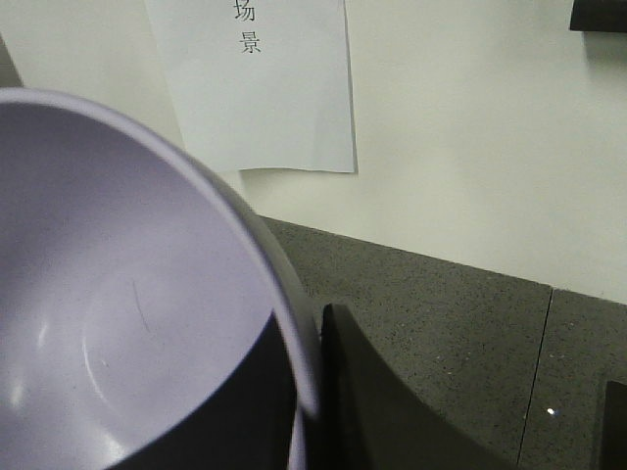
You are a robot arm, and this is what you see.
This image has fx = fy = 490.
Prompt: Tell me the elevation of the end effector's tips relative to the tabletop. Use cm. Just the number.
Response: 33.7

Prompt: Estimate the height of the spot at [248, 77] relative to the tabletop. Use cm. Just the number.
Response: 22.9

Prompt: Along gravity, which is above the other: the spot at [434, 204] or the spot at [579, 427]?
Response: spot at [434, 204]

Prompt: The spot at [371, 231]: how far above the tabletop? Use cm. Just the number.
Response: 1.7

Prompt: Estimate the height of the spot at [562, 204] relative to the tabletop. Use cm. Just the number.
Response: 11.2

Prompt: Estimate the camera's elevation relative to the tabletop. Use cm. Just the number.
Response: 43.6

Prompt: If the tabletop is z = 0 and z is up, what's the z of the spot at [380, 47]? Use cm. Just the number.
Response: 25.7

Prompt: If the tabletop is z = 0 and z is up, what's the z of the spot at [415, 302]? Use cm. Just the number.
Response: 0.0

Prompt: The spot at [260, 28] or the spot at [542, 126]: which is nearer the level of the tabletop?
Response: spot at [542, 126]

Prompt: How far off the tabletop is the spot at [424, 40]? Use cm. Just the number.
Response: 26.6

